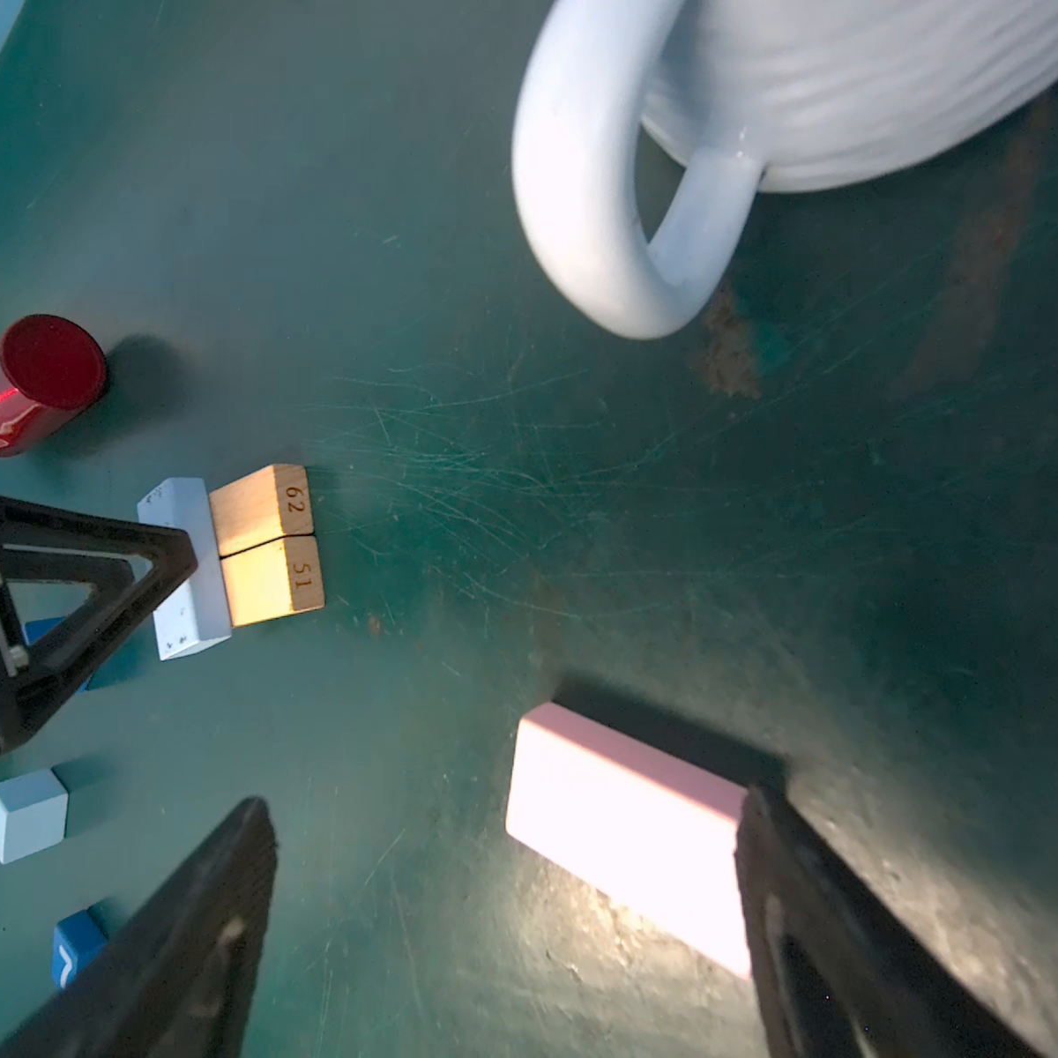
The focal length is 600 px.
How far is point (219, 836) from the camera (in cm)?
7.8
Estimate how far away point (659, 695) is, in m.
0.146
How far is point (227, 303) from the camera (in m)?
0.256
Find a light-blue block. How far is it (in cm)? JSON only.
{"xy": [22, 802], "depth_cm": 33.4}
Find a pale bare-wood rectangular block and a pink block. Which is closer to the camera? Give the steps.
Pale bare-wood rectangular block: at (264, 509), depth ≈ 21.5 cm
Pink block: at (616, 809), depth ≈ 13.6 cm
Comparison: 13.6 < 21.5
Closer to the camera: pink block
